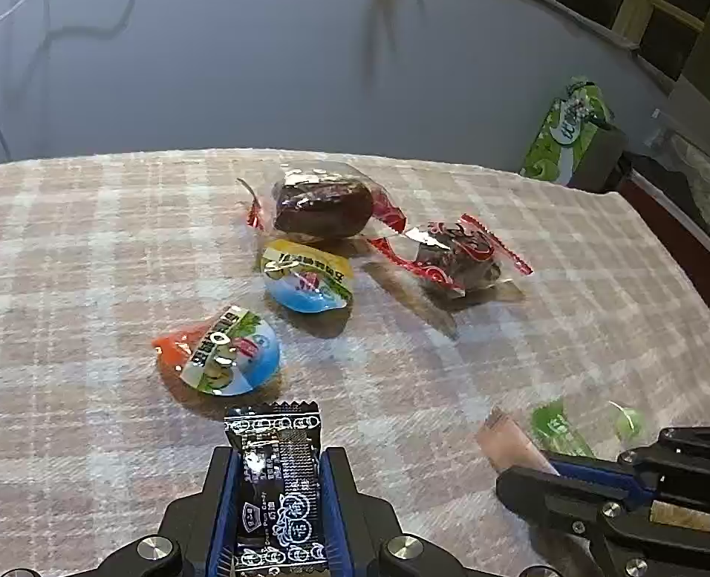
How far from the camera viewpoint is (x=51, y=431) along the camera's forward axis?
12.3 cm

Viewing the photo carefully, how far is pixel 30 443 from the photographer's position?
0.116 metres

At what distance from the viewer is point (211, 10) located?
53.7 cm

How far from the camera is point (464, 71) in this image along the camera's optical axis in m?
0.755

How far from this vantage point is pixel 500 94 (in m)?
0.815

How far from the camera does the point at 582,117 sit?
78.9 centimetres

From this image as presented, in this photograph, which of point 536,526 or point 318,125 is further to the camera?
point 318,125

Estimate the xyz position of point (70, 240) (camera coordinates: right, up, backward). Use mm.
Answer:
(-132, 27, -186)

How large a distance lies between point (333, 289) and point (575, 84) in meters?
0.904

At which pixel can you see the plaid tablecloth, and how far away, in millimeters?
(66,310), 158 millimeters

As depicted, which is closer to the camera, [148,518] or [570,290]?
[148,518]

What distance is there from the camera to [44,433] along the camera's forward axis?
121 millimetres

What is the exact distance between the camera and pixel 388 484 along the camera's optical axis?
0.150m

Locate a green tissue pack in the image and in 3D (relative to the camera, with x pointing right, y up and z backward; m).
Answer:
[566, 132], at (0.440, 0.325, -0.830)

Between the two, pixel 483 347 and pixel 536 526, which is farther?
pixel 483 347

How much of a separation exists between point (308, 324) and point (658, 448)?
6.27 inches

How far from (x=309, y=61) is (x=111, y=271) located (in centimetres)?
58.7

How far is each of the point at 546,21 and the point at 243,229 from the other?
82.2 cm

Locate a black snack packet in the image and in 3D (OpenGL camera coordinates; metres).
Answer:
[276, 497], at (-0.019, -0.054, -0.108)

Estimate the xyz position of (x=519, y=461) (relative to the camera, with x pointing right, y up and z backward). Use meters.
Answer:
(0.066, -0.064, -0.160)
